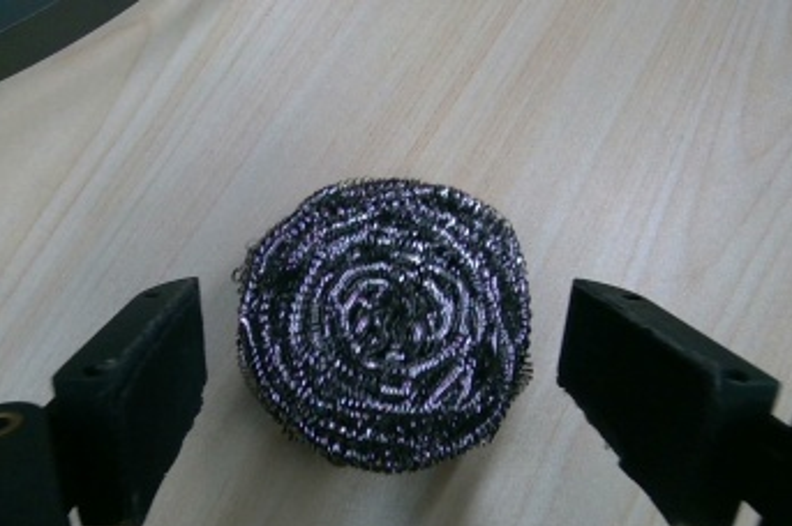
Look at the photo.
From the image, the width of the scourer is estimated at 54 millimeters.
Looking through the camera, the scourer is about 88 millimeters away.
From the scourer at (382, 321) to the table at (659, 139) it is 111 millimeters.
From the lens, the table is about 142 millimeters away.
